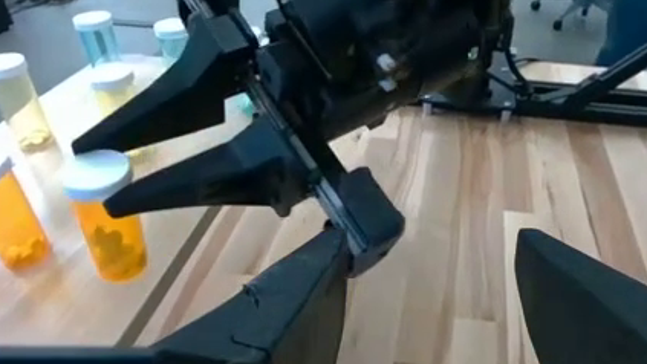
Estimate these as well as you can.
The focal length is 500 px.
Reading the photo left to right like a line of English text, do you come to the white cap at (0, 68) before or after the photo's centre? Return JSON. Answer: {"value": "before"}
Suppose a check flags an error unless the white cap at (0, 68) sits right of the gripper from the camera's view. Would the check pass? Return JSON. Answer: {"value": "no"}
